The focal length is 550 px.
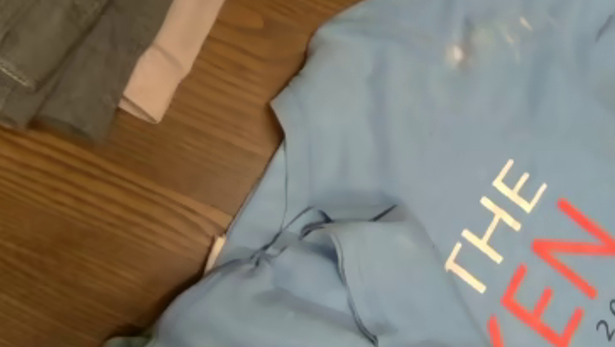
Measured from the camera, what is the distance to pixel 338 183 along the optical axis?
347 mm

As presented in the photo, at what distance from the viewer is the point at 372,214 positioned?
1.149 ft

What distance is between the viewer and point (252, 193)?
1.094 ft

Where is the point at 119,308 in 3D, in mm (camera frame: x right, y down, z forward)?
(-110, 79, 308)

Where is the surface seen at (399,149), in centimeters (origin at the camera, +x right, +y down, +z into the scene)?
(5.8, -1.5, 35.9)

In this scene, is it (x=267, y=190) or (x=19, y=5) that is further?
(x=267, y=190)

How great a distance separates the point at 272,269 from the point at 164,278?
0.213 ft

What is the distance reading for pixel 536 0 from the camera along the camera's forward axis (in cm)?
39.5

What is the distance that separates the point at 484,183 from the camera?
369 millimetres

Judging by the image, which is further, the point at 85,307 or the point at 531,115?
the point at 531,115

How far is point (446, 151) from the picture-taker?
366 mm

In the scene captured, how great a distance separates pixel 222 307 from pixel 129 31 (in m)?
0.164

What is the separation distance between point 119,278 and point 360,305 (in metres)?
0.147

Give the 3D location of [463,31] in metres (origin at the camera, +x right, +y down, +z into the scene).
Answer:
(0.103, -0.093, 0.380)

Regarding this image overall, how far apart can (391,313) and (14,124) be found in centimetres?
24.1

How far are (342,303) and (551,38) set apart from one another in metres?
0.232

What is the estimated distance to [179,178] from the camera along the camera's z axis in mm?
325

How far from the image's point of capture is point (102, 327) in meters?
0.304

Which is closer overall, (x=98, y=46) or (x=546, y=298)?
(x=98, y=46)

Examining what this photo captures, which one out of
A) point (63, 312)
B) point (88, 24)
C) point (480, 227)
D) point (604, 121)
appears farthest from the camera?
point (604, 121)

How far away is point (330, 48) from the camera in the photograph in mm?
357

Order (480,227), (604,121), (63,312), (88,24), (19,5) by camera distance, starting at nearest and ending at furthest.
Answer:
1. (19,5)
2. (88,24)
3. (63,312)
4. (480,227)
5. (604,121)

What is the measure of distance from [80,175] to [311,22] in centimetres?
17.1
